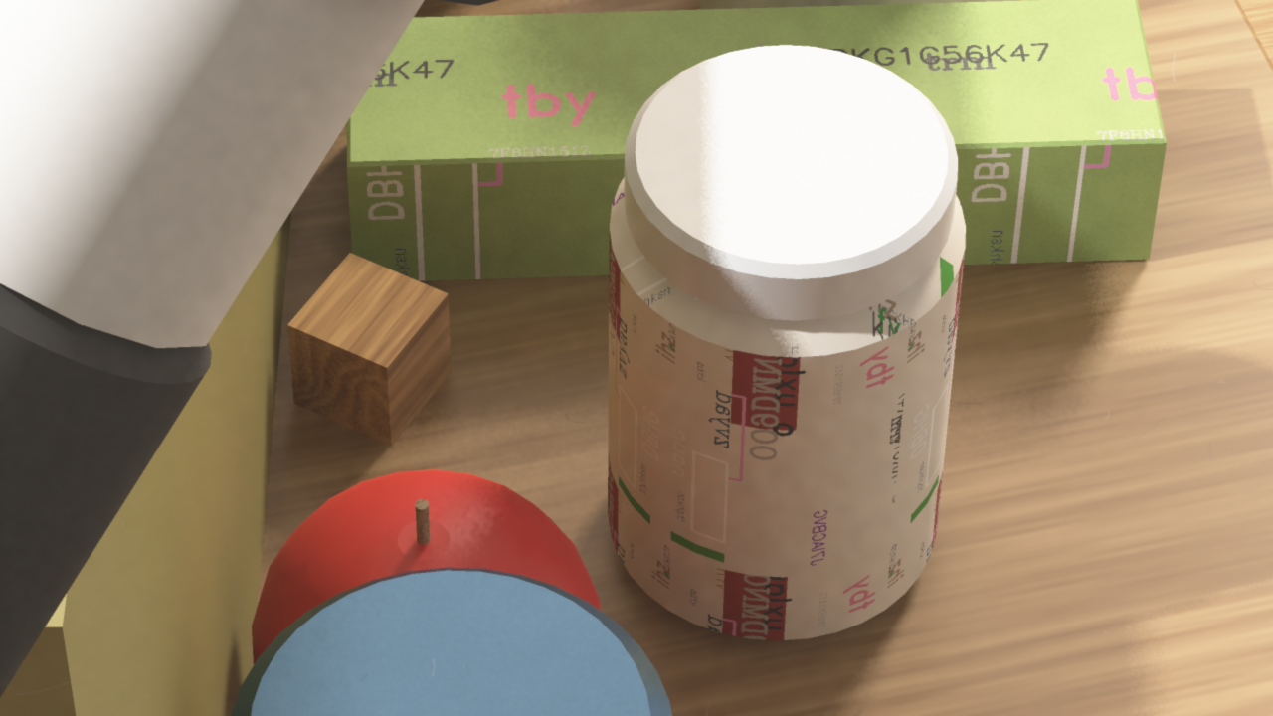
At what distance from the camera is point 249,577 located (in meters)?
0.793

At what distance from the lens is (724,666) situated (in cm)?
80.2

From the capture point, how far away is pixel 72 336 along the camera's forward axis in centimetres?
35.1

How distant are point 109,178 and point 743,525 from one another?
17.18 inches

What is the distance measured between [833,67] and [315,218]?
168mm

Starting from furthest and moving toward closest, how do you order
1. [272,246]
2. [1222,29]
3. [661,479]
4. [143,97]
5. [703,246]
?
[1222,29]
[272,246]
[661,479]
[703,246]
[143,97]

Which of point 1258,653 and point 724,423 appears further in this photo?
point 1258,653

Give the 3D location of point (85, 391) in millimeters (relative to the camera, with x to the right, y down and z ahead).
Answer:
(-49, 3, 353)

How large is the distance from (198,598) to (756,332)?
11.7 centimetres

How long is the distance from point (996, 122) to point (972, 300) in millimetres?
41

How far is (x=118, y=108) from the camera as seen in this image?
343 mm

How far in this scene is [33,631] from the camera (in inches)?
14.61

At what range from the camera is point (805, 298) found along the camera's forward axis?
730mm

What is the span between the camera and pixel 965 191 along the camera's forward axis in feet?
2.825

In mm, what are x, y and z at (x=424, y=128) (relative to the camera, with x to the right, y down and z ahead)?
(-46, -49, 853)

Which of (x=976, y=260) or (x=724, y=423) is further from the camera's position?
(x=976, y=260)

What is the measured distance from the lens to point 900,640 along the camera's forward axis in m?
0.807

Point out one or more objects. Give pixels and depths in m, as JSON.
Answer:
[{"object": "box", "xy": [564, 93], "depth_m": 0.861}]
